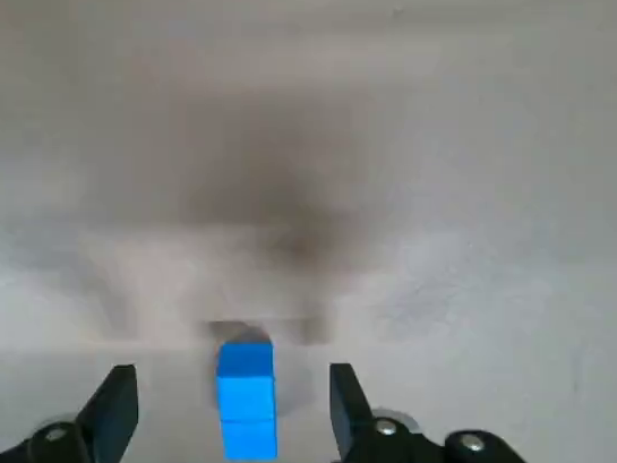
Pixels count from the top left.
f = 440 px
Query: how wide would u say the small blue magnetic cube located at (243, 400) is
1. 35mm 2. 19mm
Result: 2
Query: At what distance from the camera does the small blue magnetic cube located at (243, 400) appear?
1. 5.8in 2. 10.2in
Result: 1
